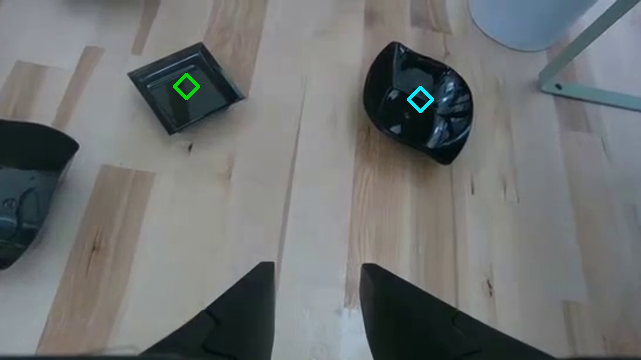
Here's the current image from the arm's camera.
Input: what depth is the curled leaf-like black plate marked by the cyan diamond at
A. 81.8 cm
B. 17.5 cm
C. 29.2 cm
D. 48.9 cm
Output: C
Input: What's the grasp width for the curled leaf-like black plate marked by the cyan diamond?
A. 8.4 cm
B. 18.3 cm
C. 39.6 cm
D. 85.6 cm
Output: A
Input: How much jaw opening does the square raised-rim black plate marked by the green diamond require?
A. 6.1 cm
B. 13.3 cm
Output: A
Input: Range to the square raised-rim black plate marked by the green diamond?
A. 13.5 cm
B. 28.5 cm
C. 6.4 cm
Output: B
